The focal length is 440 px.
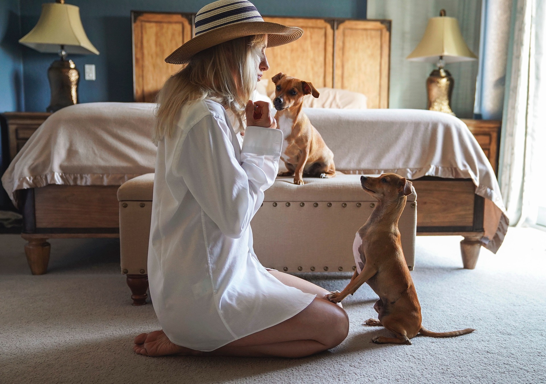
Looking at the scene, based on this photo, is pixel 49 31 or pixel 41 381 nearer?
pixel 41 381

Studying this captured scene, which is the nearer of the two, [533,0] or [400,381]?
[400,381]

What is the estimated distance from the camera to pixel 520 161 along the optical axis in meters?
3.37

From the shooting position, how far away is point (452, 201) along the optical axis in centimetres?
223

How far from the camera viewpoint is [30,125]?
298 centimetres

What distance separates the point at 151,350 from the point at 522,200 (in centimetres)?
308

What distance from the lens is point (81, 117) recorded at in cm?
213

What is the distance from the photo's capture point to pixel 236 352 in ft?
4.28

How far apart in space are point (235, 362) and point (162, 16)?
371cm

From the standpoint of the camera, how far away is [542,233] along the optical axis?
3211 mm

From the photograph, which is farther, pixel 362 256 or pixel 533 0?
pixel 533 0

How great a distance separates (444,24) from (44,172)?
3533mm

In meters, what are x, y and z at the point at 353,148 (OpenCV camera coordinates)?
(0.41, -0.22, 2.25)

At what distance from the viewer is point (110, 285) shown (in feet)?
6.70

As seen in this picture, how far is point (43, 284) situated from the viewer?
2.04m

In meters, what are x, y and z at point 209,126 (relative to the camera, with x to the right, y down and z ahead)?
(-0.16, -0.16, 1.09)

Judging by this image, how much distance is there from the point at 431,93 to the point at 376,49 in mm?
743

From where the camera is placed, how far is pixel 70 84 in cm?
378

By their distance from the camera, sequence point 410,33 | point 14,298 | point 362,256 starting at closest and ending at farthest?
point 362,256
point 14,298
point 410,33

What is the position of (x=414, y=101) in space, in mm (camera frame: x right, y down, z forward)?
(1479, -947, 4609)

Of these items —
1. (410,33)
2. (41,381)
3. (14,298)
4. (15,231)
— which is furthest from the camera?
(410,33)

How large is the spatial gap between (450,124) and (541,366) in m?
1.26

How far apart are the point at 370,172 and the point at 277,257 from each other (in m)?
0.75
